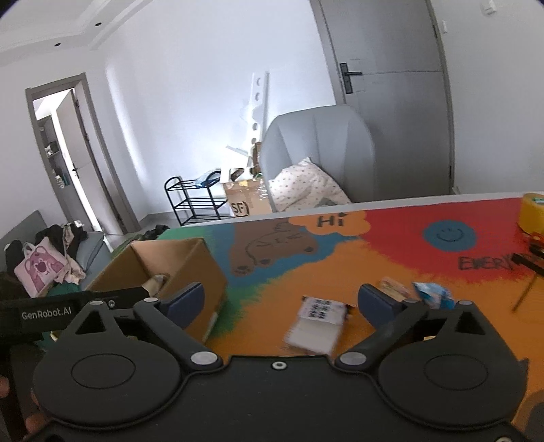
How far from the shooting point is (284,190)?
95.5 cm

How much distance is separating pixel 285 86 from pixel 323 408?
194.9 cm

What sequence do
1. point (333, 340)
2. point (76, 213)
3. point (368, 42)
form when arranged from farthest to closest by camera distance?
point (76, 213) → point (368, 42) → point (333, 340)

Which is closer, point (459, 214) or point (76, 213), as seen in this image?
point (459, 214)

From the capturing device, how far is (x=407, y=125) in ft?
5.174

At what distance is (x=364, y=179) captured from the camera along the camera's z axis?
2.976ft

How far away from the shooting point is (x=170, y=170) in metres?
2.365

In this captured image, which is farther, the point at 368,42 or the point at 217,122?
the point at 217,122

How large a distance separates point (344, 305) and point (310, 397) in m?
0.226

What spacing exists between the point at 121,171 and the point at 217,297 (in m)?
2.817

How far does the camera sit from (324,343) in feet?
0.757

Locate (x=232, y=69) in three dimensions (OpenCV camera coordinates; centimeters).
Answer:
(-36.8, -121.3, 169.5)

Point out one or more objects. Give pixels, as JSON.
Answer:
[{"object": "grey sofa", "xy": [31, 231]}, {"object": "open doorway", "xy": [65, 153]}]

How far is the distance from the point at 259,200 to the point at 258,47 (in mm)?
1189

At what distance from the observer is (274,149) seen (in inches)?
40.21

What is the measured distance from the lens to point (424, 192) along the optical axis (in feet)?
5.873

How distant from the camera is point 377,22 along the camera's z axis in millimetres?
1235

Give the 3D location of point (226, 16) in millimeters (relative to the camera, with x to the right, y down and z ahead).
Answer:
(-415, -1632, 1462)
